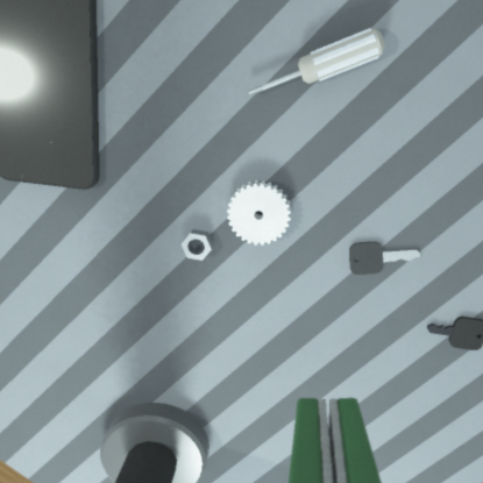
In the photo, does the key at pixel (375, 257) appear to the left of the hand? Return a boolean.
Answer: false
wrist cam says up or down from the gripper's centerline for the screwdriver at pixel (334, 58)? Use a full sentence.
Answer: In image space, the end effector points at the screwdriver at pixel (334, 58) after moving up.
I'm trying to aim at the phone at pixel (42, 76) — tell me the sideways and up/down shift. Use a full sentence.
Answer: The in-plane displacement between the gripper axis and the phone at pixel (42, 76) amounts to 17.1 centimeters left and 5.4 centimeters up.
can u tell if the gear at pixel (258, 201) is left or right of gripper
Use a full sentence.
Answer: Aligning the TCP with the gear at pixel (258, 201) requires a shift to the left.
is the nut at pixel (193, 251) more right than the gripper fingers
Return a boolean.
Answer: false
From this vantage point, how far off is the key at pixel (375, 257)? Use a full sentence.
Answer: The distance from the camera to the key at pixel (375, 257) comes out to 37.3 centimeters.
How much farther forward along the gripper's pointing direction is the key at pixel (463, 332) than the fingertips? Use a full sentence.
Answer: Counting only the direction the gripper points, the key at pixel (463, 332) is ahead of the jaw tips by 24.6 centimeters.
